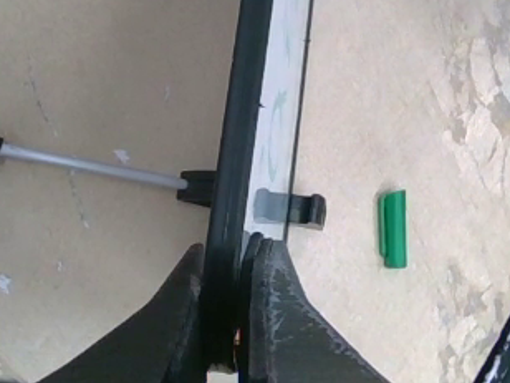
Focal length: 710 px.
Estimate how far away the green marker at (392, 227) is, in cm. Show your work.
Physical size ≈ 4.0 cm
Edges: (391, 193), (394, 269)
Size in pixels = √((394 - 391)² + (269 - 193)²) = 76 px
Depth = focal length × physical size / size in pixels = 710 × 4.0 / 76 = 37.4 cm
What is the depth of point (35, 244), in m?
0.279
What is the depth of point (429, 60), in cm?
42.9
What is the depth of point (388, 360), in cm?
37.0
